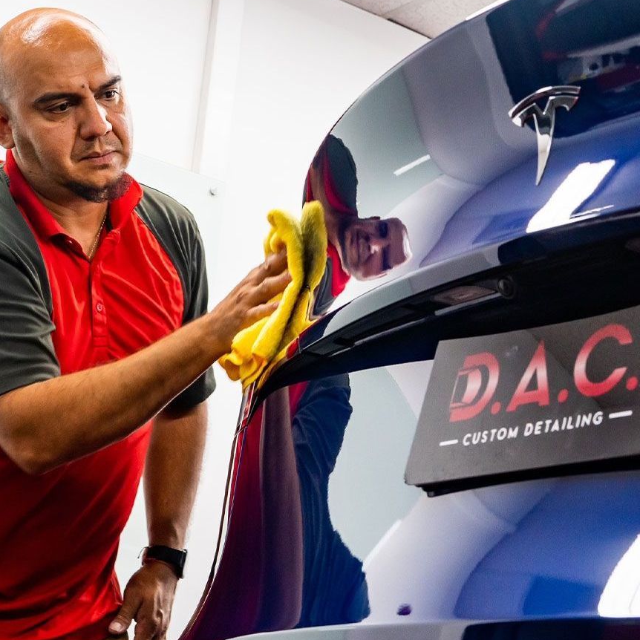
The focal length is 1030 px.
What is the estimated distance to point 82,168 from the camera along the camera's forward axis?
5.05ft

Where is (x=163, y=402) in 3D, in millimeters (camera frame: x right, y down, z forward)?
(-186, 98, 1233)

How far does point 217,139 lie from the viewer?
118 inches

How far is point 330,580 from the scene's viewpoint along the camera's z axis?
0.77m

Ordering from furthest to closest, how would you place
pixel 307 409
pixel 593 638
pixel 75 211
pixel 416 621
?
pixel 75 211, pixel 307 409, pixel 416 621, pixel 593 638

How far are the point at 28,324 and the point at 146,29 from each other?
181 cm

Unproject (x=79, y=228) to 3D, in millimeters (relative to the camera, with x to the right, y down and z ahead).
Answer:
(-368, -140, 1586)

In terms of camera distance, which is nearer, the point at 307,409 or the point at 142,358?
the point at 307,409

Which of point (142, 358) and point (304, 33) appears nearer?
point (142, 358)

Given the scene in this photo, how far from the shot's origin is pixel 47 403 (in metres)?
1.24

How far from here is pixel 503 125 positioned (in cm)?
76

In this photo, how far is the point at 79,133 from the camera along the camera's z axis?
154cm

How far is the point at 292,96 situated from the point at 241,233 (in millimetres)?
496

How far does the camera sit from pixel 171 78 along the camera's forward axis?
2.97 meters

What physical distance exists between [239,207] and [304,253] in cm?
214

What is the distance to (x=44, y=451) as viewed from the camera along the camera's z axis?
1269mm

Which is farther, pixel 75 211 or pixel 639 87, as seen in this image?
pixel 75 211

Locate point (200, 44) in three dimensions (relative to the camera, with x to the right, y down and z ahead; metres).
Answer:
(-0.35, -0.81, 3.04)

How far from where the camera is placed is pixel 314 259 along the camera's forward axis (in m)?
0.95

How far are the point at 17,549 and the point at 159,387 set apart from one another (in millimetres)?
399

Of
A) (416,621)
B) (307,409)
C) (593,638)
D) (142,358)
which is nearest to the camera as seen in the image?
(593,638)

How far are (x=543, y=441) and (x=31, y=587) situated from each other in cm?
100

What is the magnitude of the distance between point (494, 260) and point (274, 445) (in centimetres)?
30
